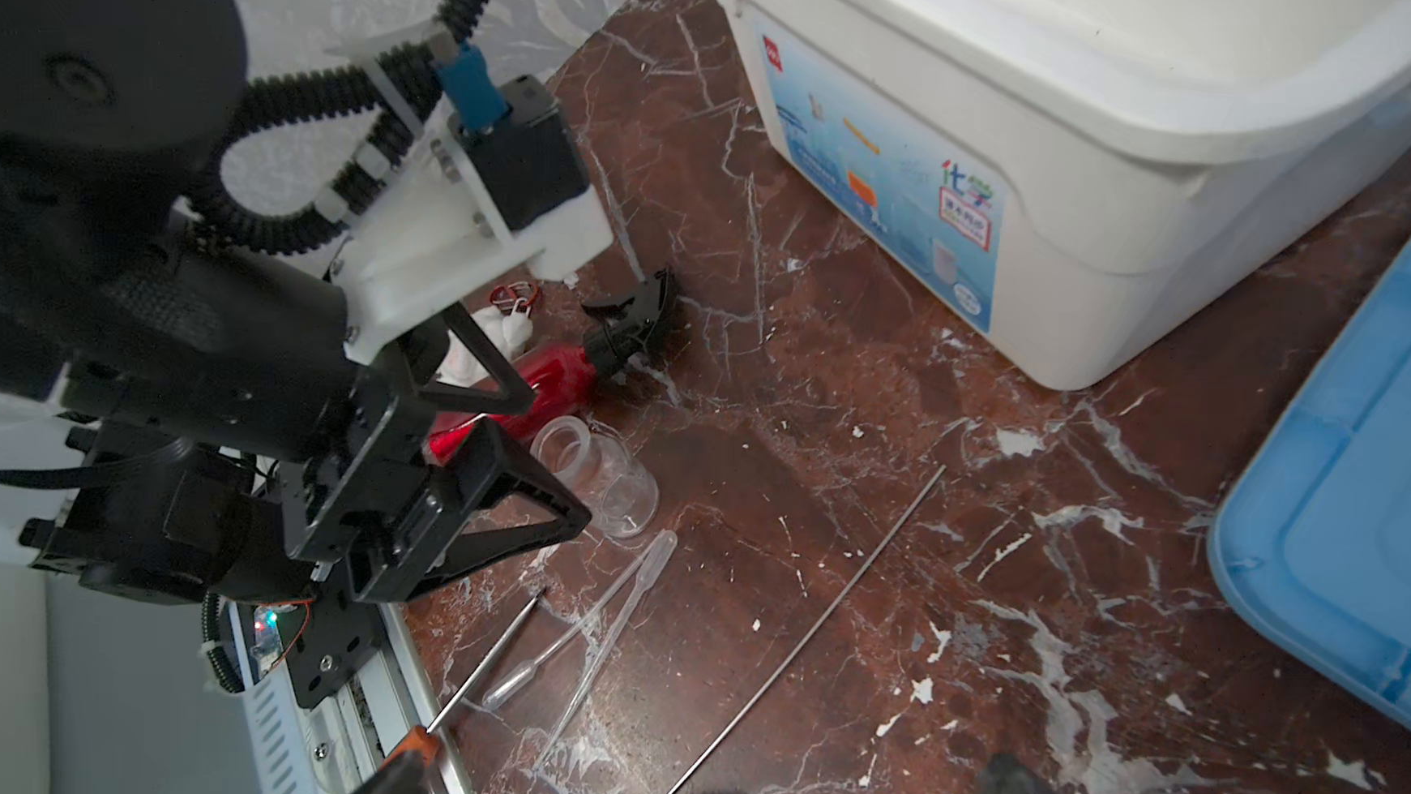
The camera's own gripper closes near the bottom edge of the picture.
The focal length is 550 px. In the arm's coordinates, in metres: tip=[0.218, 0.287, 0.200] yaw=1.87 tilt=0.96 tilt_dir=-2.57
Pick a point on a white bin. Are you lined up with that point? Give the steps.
White bin: at (1182, 167)
Where the gripper would land, going straight down: (832, 752)
Error right in the picture ≈ 0.120 m
Error up in the picture ≈ 0.125 m
Picture right, in the arm's axes = (cos(yaw), sin(yaw)) = (cos(1.87), sin(1.87)) = (-0.295, 0.956)
Picture up, in the arm's axes = (-sin(yaw), cos(yaw)) = (-0.956, -0.295)
Move = error right × picture right + error up × picture up = 0.120 × (-0.295, 0.956) + 0.125 × (-0.956, -0.295) = (-0.155, 0.078) m
New position = tip + move = (0.218, 0.287) + (-0.155, 0.078) = (0.063, 0.365) m
Length of the move = √((-0.155)² + 0.078²) = 0.174 m
Lined up (within 0.02 m)? 0.174 ≥ 0.02, so no
